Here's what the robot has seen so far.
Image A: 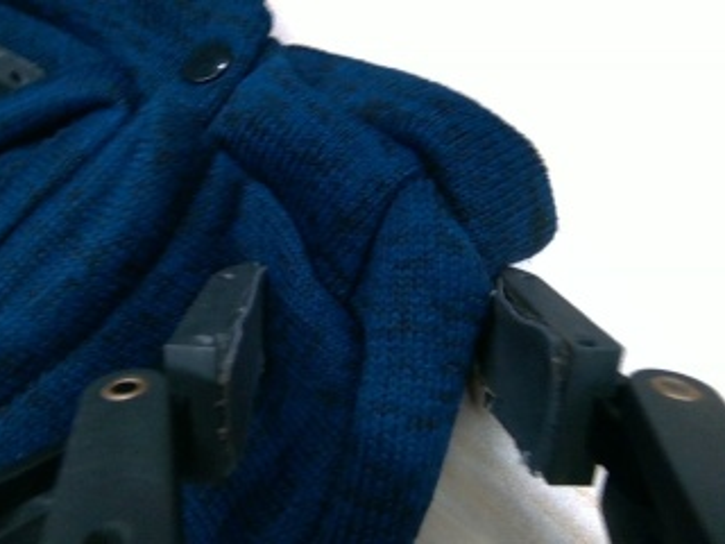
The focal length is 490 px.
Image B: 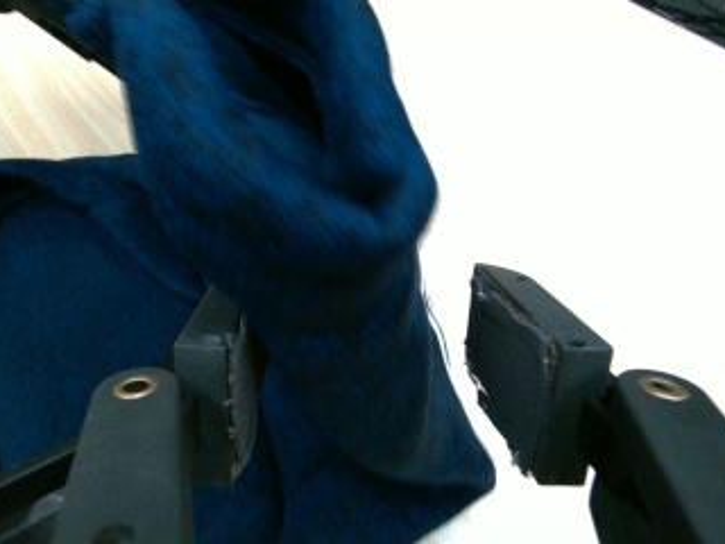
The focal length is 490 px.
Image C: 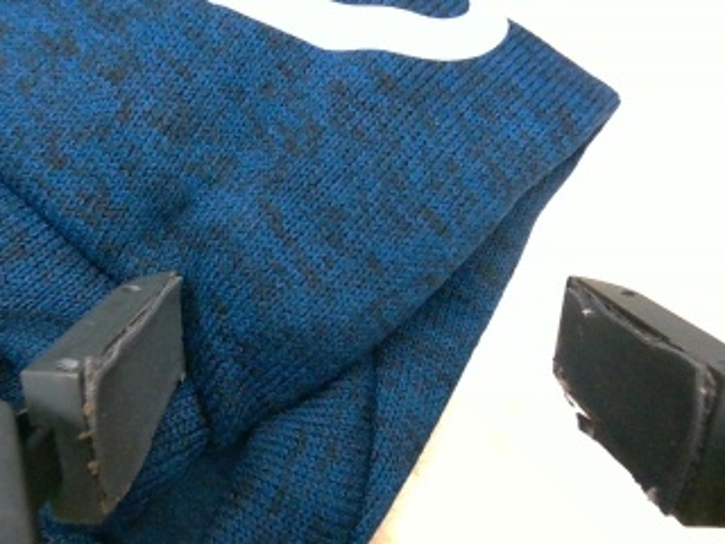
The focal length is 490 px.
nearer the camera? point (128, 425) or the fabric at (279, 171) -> point (128, 425)
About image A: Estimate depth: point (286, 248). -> 94 millimeters
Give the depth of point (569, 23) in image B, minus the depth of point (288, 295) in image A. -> 292 millimeters
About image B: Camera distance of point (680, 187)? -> 293 millimeters
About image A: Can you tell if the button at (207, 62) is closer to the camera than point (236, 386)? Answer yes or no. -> no
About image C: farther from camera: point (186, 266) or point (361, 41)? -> point (361, 41)
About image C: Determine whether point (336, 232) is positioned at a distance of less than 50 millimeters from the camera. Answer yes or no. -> no
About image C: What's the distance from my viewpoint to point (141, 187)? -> 107 millimeters
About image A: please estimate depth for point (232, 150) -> 99 millimeters
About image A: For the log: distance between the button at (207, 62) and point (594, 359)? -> 96 millimeters
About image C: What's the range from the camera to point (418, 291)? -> 109 millimeters
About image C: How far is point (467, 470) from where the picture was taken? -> 123 millimeters
